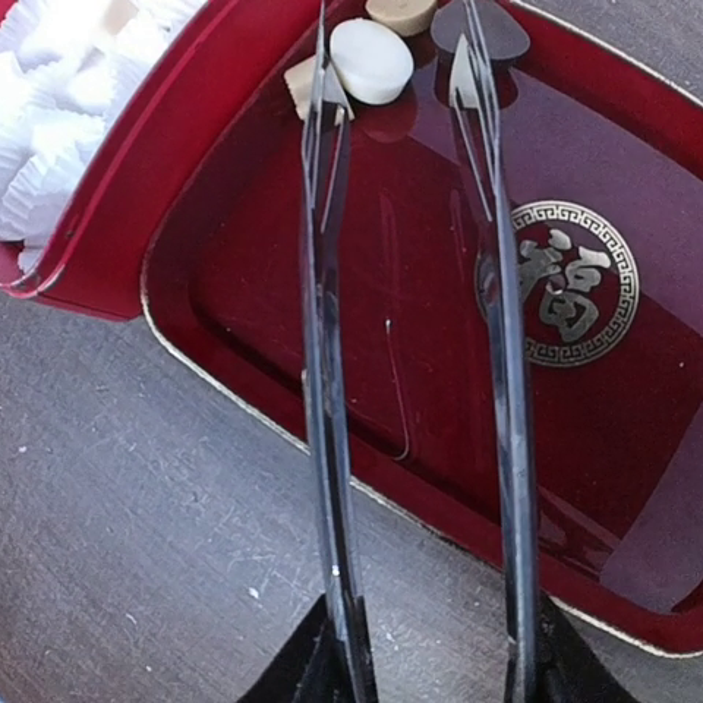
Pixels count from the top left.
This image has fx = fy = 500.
If the robot picked up the gold emblem and carried it over to the dark red tray at (697, 416), would it move up or down in the image?
Down.

Toward which side of the frame must the dark red tray at (697, 416) be moved to get to the gold emblem? Say left or right.
Left.

Is 20 centimeters of forward travel enough to carry the fingertips beyond the point where they line up with the gold emblem?
Yes.

